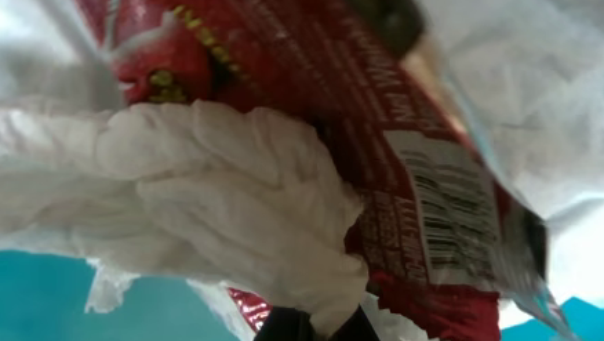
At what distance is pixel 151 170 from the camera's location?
0.087 m

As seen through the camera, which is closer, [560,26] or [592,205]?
[560,26]

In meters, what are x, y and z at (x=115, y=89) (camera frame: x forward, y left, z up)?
(0.091, 0.038, 0.017)

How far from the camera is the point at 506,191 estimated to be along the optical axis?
0.086 metres

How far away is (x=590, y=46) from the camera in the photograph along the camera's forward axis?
8.2 cm

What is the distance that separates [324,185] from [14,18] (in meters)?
0.070

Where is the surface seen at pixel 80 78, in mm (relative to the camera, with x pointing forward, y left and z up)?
(91, 45, 19)

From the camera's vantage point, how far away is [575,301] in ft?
0.356

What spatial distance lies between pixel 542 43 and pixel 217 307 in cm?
8.8

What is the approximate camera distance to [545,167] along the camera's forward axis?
0.309 feet

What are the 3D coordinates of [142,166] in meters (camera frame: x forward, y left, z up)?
(0.087, 0.030, 0.001)

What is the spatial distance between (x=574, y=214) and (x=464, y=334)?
0.133ft

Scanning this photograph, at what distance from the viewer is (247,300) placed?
97 millimetres

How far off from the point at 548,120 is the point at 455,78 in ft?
0.075

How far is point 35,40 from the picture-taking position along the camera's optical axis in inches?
3.56

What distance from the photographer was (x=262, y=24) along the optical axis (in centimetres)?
8.1

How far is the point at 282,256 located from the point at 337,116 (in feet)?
0.095

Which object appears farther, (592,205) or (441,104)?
(592,205)

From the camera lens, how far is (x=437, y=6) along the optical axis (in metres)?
0.078

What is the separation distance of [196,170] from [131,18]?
0.031 meters
